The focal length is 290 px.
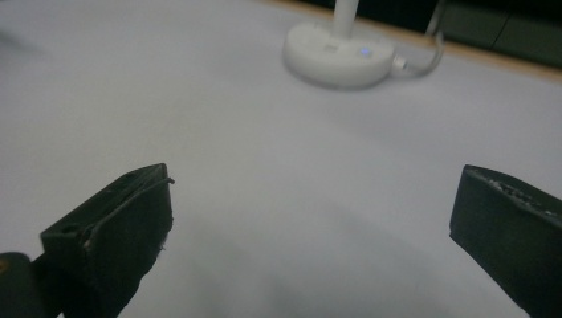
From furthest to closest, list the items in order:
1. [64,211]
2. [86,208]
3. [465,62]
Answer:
1. [465,62]
2. [64,211]
3. [86,208]

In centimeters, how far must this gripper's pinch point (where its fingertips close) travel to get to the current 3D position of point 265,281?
6.8

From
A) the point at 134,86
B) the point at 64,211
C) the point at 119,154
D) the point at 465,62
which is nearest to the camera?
the point at 64,211

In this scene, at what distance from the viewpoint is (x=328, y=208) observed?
0.599 ft

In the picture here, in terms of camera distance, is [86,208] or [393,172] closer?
[86,208]

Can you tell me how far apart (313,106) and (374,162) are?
81mm

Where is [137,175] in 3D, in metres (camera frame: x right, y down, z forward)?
(-0.039, 0.005, 0.079)

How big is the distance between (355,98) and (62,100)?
0.264 m

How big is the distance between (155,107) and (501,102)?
0.335 m

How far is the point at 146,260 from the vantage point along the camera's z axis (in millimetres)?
73

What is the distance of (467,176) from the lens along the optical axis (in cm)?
8.0

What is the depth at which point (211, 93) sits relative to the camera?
270 mm

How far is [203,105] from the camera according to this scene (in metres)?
0.256

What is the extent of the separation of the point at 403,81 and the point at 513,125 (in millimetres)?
107

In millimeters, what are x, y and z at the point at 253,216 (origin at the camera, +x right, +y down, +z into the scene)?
(-16, 35, 175)

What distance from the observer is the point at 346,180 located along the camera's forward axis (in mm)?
201

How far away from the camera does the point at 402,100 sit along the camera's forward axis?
281mm

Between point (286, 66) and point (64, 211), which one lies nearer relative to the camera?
point (64, 211)

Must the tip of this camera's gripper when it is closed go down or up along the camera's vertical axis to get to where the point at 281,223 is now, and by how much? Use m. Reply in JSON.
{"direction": "down", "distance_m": 0.032}

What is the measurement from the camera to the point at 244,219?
0.569 ft

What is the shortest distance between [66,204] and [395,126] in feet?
0.811

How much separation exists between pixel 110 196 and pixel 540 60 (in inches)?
79.05

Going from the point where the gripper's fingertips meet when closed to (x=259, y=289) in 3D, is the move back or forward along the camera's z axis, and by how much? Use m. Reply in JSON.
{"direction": "forward", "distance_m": 0.032}

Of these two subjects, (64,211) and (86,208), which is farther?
(64,211)

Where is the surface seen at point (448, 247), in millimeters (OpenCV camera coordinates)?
(98, 52, 167)

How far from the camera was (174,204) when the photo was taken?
0.178 metres

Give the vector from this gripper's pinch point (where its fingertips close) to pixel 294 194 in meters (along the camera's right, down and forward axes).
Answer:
(0.001, 0.017, 0.077)
